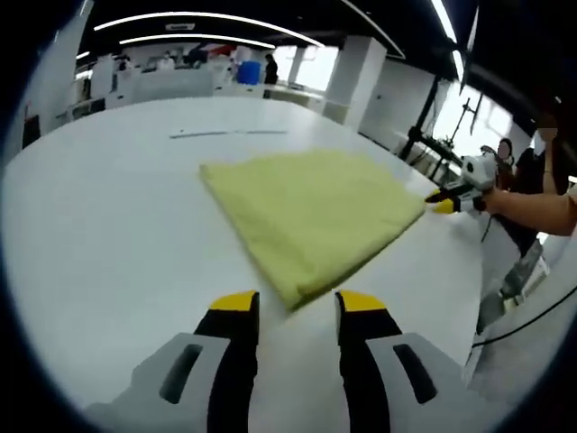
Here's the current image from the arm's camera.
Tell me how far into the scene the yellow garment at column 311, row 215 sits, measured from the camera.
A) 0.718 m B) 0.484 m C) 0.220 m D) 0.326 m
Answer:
C)
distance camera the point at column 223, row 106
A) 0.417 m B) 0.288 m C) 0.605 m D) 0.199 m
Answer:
C)
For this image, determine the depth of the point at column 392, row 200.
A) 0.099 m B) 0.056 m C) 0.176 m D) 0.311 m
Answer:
D)
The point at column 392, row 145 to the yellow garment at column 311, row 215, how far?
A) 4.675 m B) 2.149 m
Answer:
A)
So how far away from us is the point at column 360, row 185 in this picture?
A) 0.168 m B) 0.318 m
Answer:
B)
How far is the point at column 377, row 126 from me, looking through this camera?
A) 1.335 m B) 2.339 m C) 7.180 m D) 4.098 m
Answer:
D)
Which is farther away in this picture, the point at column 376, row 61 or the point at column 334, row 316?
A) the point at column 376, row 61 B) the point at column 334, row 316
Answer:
A)
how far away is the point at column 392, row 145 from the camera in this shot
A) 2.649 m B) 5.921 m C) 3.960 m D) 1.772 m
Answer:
C)
